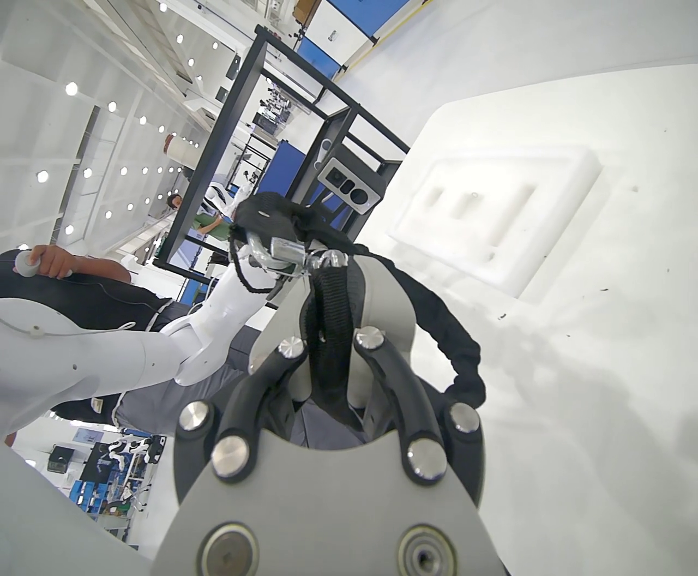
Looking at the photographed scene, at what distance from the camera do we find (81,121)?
3.48 meters

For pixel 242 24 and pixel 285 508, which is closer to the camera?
pixel 285 508

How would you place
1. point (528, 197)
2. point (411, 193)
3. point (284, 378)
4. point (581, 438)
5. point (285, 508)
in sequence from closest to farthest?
1. point (285, 508)
2. point (284, 378)
3. point (581, 438)
4. point (528, 197)
5. point (411, 193)

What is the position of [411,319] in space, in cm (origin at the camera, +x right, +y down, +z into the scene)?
(2.8, 1.7, 9.9)

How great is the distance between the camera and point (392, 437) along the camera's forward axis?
0.06m

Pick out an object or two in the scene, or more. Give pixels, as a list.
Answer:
- small silver padlock (285,251)
- silver key (323,259)

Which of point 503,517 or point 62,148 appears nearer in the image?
point 503,517

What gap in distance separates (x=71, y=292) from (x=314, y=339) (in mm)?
828

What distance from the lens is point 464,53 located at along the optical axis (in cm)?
233.1

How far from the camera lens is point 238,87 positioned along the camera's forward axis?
2.358ft

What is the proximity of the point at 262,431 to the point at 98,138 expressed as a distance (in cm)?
564.6

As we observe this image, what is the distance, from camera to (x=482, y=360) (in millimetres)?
350

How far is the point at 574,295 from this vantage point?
28.8cm

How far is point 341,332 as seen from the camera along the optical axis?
0.354 feet

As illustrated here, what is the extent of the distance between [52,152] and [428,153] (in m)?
4.93

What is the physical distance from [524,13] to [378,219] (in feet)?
8.51

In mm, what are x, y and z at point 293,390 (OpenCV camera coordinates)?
(-15, 38, 85)

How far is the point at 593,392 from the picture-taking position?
24.1 centimetres
